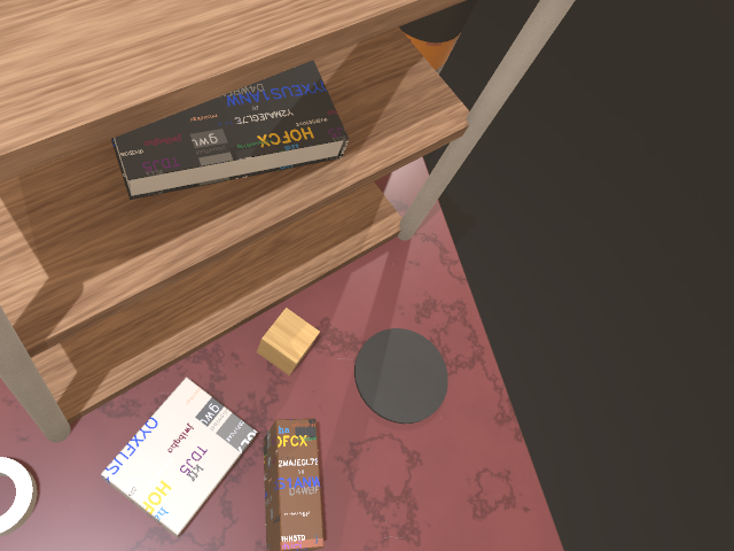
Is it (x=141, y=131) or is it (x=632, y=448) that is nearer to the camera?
(x=141, y=131)

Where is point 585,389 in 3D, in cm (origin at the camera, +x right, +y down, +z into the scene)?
(53.4, 27.9, 163.3)

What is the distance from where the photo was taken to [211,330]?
21.65 inches

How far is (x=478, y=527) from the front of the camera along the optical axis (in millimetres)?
555

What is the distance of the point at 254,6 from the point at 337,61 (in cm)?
22.7

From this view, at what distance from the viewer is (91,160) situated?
40.4cm

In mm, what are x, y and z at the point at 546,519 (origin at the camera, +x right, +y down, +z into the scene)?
(154, 210, 573)

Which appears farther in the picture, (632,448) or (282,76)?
(632,448)

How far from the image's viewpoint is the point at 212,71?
25.2 cm

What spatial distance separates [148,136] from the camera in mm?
396

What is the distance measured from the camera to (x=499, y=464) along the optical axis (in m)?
0.583

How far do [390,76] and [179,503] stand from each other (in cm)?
35.0

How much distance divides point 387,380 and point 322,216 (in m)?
0.165

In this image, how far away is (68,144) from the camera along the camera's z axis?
231 millimetres

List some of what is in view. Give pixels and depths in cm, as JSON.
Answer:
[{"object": "box", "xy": [179, 456], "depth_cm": 48.7}, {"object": "coaster", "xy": [400, 375], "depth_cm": 58.9}, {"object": "cube", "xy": [287, 341], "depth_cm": 54.1}]

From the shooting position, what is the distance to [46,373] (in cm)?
50.0

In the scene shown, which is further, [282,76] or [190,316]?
[190,316]

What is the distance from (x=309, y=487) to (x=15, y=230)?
0.825ft
